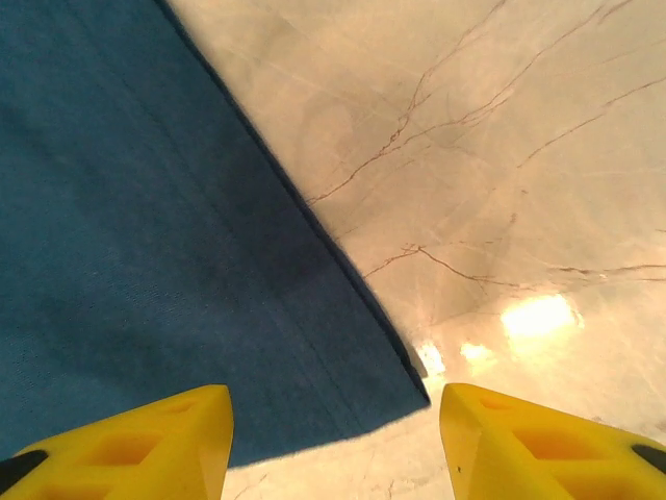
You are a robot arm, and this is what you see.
Input: closer one? the cloth at (401, 380) / pixel (561, 172)
Output: pixel (561, 172)
Input: Depth of pixel (439, 371) from the viewer, in millimetres? Just the number.
Output: 116
Input: distance from camera to pixel (479, 16), in millimetres? Just the number.
Output: 90
